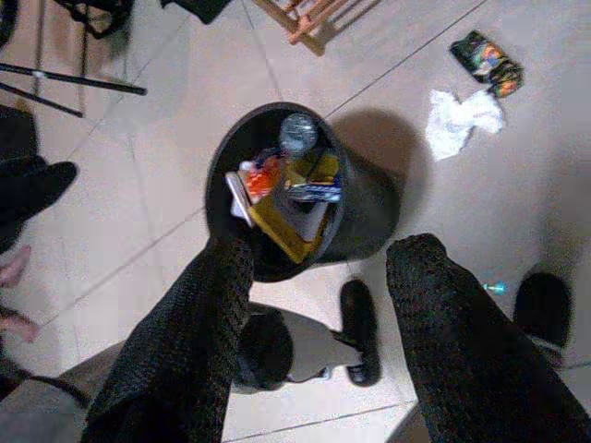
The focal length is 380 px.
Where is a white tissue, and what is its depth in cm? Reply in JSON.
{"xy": [452, 119], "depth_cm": 62.5}
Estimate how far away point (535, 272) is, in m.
0.553
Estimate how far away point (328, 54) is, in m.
0.778
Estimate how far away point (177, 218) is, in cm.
101.9
